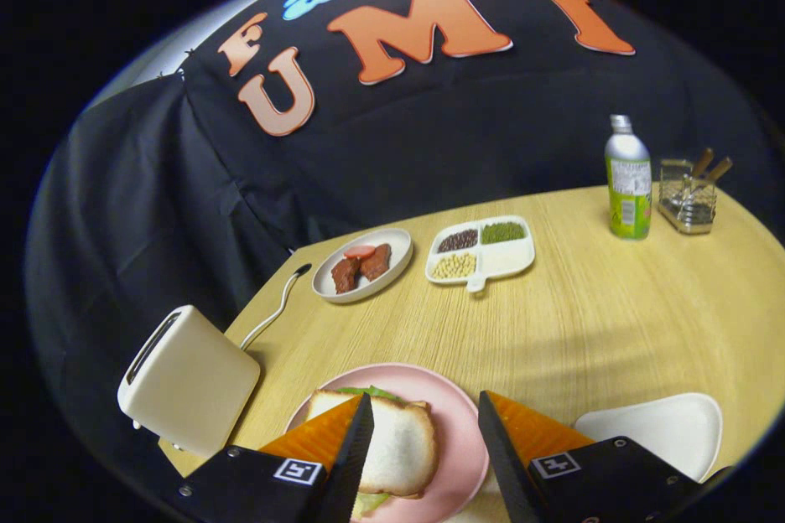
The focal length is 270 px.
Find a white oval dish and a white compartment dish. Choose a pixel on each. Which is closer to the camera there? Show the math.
White oval dish: pixel (363, 264), depth ≈ 49.1 cm
White compartment dish: pixel (480, 249), depth ≈ 39.5 cm
Compare the depths: 39.5 < 49.1
Answer: white compartment dish
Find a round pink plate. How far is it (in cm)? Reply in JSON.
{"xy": [457, 442], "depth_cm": 18.2}
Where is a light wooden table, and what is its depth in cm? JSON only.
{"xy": [633, 325], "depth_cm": 21.1}
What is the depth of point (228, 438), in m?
0.26
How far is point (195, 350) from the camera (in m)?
0.25
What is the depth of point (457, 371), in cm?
26.1
